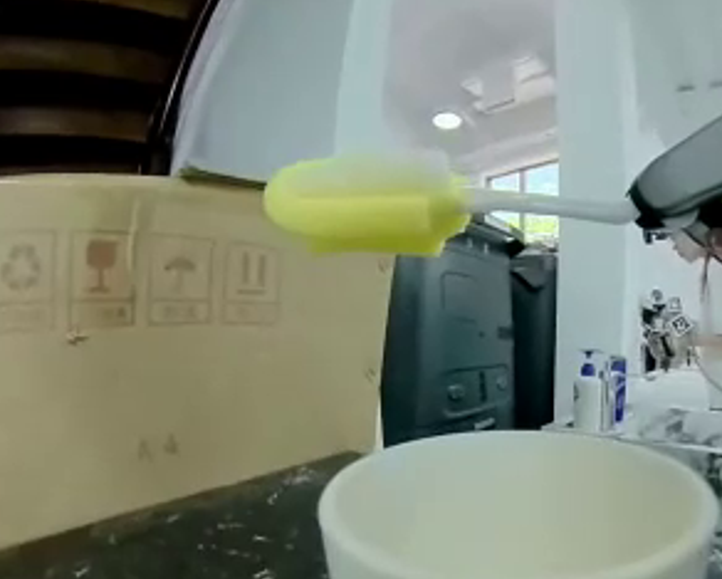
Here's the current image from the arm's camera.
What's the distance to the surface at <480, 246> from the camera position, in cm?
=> 105.6cm
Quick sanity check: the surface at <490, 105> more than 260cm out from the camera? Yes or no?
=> yes
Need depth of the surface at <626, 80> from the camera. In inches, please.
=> 42.3in
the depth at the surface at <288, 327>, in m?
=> 0.373m
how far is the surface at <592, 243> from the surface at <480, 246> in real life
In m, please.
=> 0.372m
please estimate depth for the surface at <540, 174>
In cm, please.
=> 478.6cm
